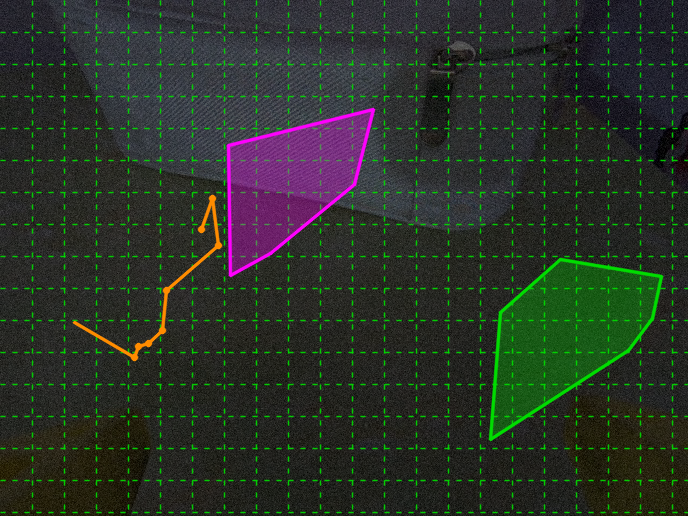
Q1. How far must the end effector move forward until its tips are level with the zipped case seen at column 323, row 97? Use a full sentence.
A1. To be level with the zipped case seen at column 323, row 97, the gripper must still advance 5.0 inches.

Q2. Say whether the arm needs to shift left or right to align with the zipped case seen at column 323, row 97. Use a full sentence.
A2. Relative to the gripper, the zipped case seen at column 323, row 97 is on the left.

